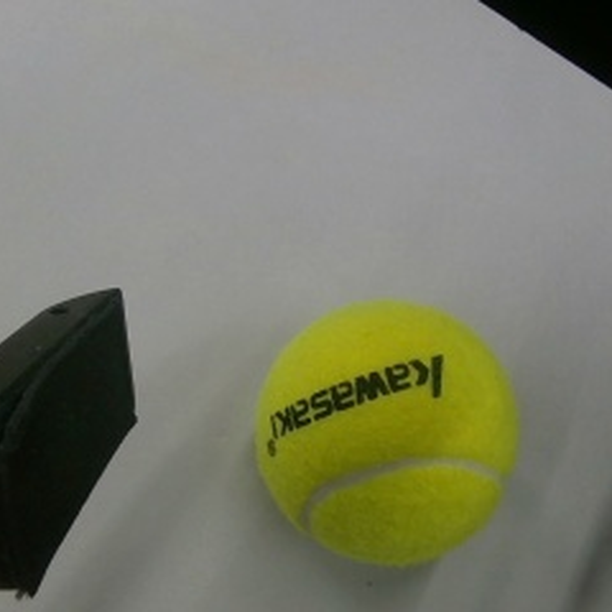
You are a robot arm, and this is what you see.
How wide does the ball measure?
Options: 10 centimetres | 6 centimetres
6 centimetres

What's the camera depth reading for the ball?
Options: 28 centimetres | 18 centimetres | 7 centimetres | 11 centimetres
11 centimetres

